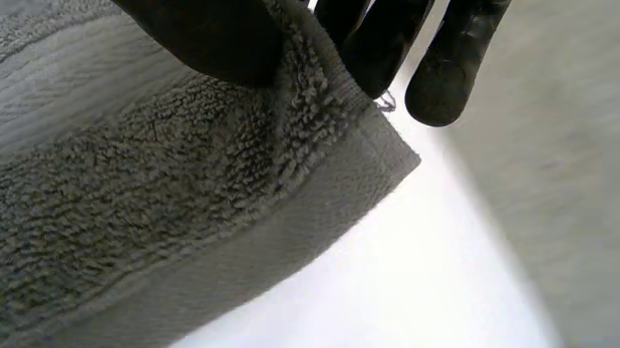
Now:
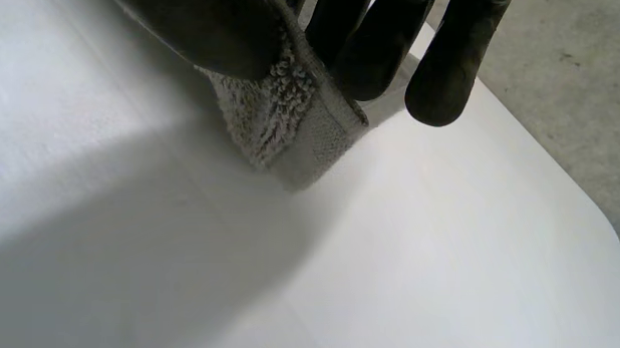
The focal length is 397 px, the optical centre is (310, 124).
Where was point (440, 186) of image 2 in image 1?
[342, 314]
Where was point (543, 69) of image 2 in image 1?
[525, 173]
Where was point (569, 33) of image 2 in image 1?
[559, 144]
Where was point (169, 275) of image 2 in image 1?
out of view
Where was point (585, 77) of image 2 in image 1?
[566, 193]
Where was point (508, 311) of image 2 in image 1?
out of view
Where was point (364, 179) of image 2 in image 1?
[243, 310]
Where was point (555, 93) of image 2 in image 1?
[532, 200]
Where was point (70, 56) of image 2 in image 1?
out of view
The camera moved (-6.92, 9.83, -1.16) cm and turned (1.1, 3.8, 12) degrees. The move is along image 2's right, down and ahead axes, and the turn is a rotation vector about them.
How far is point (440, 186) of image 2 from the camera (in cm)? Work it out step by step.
Match in image 1: (342, 314)
Lens distortion: small
With the camera's turn undone = (342, 314) rotated by (-1.1, -3.8, -12) degrees = (356, 314)
Disparity in y = 314 - 186 = 128 px
Pixels from centre = 314 - 124 = 190 px
Depth = (focal length · move down - pixels from centre · move ahead) / disparity = (397 · 9.83 - 190 · (-1.16)) / 128 = (3902.51 - (-220.4)) / 128 = 4122.91 / 128 = 32.2 cm
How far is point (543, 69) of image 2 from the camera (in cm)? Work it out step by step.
Match in image 1: (525, 173)
Lens distortion: small
With the camera's turn undone = (525, 173) rotated by (-1.1, -3.8, -12) degrees = (499, 137)
Disparity in y = 137 - 69 = 68 px
Pixels from centre = 137 - 124 = 13 px
Depth = (focal length · move down - pixels from centre · move ahead) / disparity = (397 · 9.83 - 13 · (-1.16)) / 68 = (3902.51 - (-15.08)) / 68 = 3917.59 / 68 = 57.6 cm
